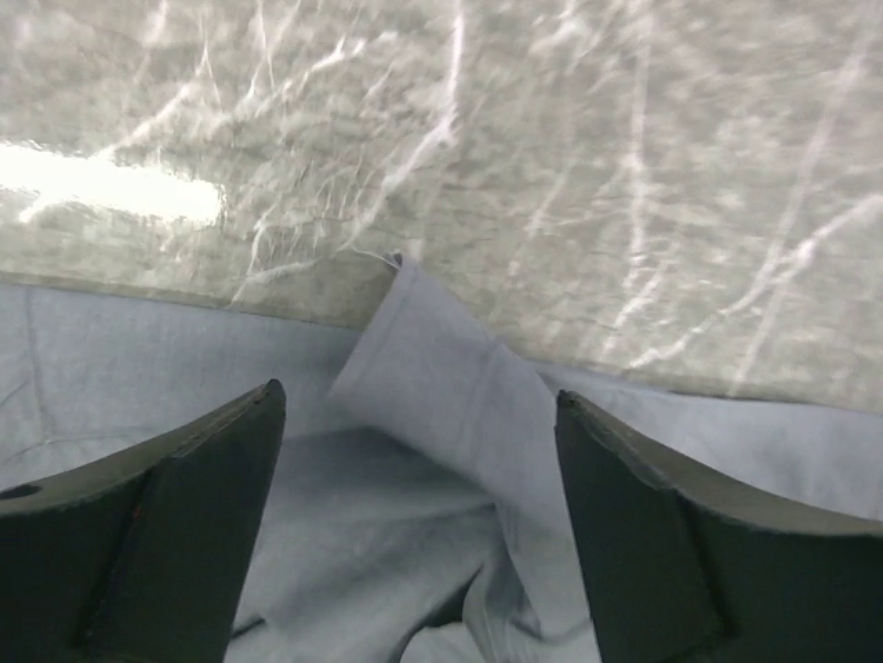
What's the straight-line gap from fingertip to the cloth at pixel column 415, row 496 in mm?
124

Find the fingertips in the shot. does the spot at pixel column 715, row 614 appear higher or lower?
lower

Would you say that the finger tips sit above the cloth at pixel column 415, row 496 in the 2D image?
yes

